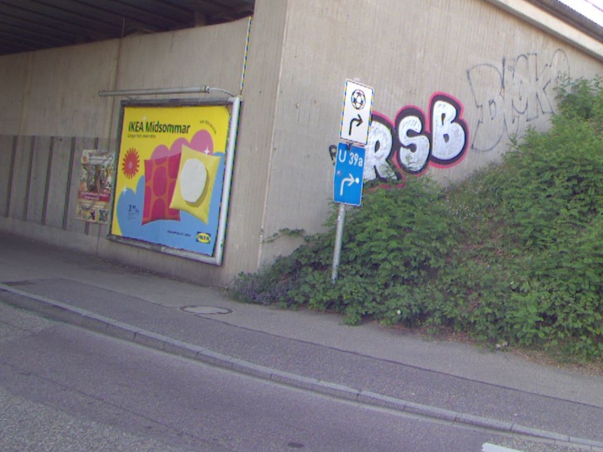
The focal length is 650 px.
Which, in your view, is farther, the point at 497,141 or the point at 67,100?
the point at 67,100

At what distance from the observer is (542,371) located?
285 inches

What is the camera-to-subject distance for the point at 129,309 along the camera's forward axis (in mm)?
9099

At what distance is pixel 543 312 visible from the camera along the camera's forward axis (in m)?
8.01

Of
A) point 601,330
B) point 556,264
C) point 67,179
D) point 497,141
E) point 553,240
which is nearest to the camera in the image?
point 601,330

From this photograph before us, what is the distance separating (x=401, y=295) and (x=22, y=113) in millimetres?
12822

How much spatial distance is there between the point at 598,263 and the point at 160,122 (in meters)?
8.53

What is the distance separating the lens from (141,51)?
14124mm

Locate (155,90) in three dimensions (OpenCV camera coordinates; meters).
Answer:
(-2.73, -2.54, 13.63)

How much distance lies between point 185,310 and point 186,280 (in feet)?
9.89

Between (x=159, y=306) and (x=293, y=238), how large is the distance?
2595 millimetres

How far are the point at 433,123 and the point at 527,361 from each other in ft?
20.6

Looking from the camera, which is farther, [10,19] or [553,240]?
[10,19]

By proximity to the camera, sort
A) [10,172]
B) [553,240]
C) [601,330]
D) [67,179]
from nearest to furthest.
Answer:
[601,330]
[553,240]
[67,179]
[10,172]

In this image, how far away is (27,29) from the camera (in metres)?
17.6

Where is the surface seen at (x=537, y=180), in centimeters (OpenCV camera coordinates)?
(399, -76, 1057)

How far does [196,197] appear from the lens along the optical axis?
39.8 feet

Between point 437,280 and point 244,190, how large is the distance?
11.6 ft

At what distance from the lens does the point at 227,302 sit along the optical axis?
33.3 feet

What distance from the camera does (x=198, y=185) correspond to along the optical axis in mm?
12088

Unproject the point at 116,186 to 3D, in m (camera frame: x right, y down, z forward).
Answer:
(-3.60, -0.74, 14.14)

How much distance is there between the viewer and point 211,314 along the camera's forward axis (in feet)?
29.9

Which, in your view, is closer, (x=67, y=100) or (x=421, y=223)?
(x=421, y=223)
